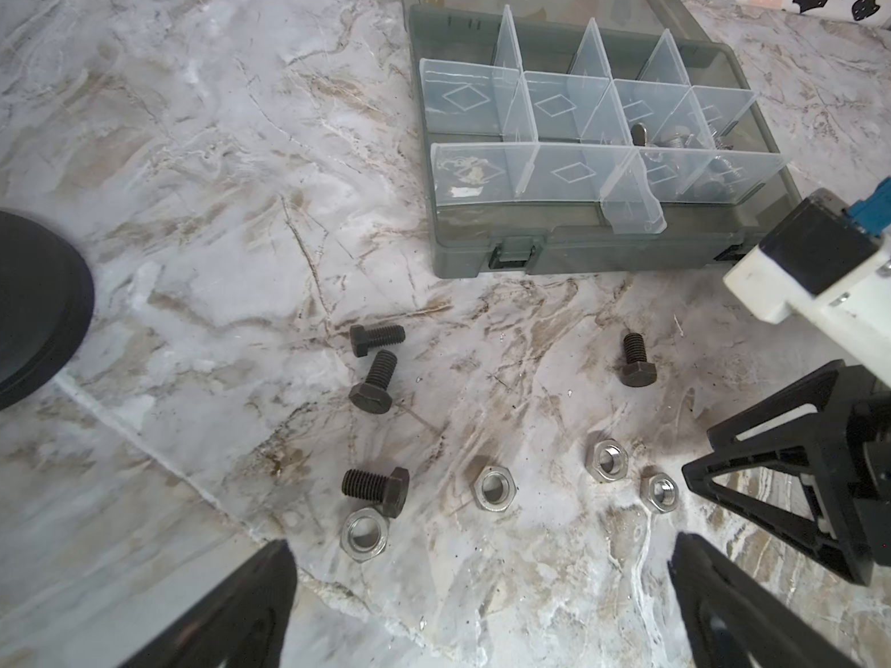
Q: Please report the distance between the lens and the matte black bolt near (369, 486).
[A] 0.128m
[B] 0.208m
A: B
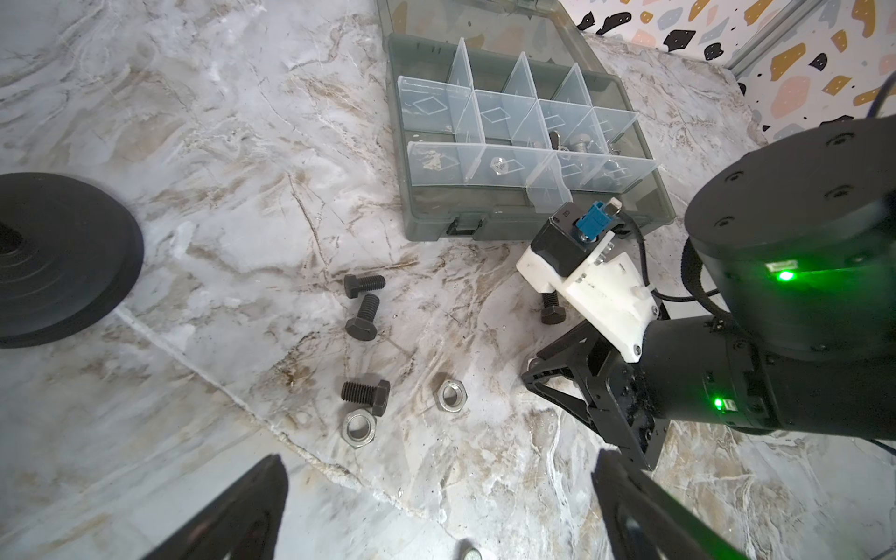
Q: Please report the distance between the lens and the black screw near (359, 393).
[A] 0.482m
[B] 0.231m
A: B
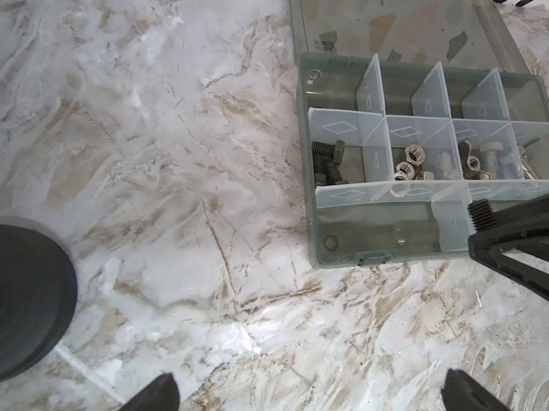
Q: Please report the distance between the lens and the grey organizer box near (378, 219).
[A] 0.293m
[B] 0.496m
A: A
